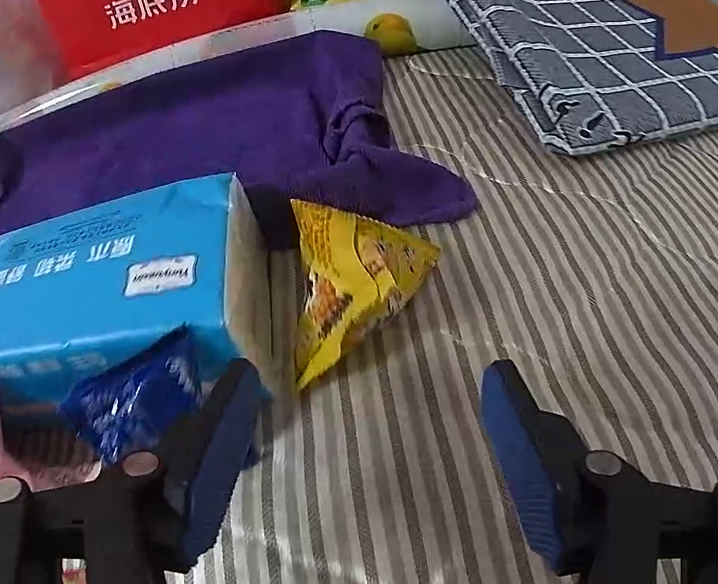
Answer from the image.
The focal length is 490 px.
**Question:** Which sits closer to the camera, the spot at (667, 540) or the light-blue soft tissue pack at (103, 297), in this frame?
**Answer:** The spot at (667, 540).

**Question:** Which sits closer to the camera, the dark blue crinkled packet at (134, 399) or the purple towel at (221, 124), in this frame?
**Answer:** The dark blue crinkled packet.

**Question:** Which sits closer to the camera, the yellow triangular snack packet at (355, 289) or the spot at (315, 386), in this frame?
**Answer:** The yellow triangular snack packet at (355, 289).

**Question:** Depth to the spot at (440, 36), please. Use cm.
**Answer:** Around 37.0 cm.

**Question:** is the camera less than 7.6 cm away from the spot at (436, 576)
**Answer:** Nope.

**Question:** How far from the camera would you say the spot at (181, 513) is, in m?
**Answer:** Around 0.072 m.

